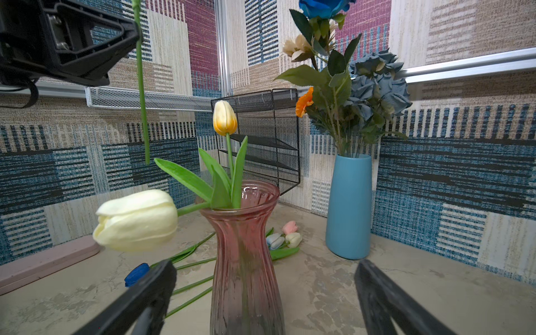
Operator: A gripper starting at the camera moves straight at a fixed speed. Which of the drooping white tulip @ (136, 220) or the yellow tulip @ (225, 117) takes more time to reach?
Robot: the yellow tulip
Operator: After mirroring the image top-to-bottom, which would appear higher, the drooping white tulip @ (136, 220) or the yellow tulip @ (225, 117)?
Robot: the drooping white tulip
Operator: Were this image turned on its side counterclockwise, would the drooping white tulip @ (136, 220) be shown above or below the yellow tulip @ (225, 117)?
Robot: below
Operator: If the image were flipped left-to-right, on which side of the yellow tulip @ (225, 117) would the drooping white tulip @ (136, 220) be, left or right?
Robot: right
